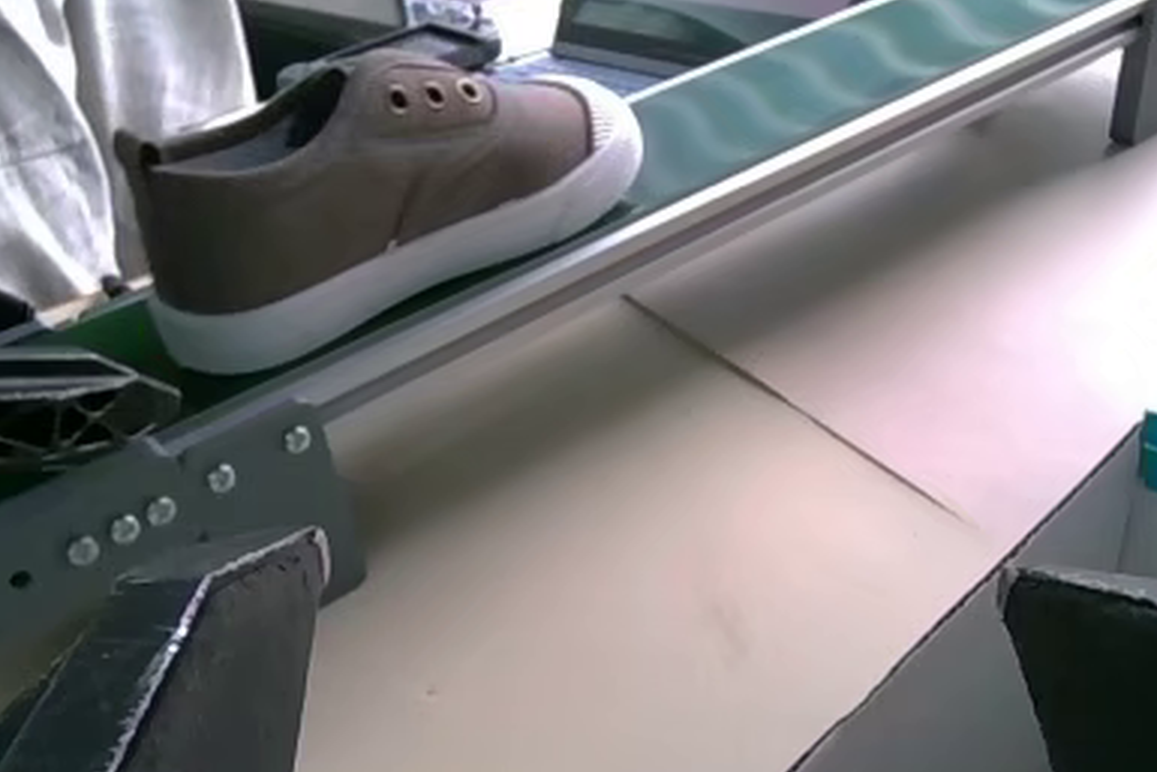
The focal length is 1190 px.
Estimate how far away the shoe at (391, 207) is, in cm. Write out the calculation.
True span: about 6.1 cm
Endpoints: (344, 65), (420, 293)
Apparent span = sqrt((420 - 344)^2 + (293 - 65)^2) = 240 px
Depth = focal length * true span / apparent span = 1190 * 6.1 / 240 = 30.2 cm
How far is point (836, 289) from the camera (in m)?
0.473
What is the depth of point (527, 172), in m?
0.327
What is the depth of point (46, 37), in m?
0.749
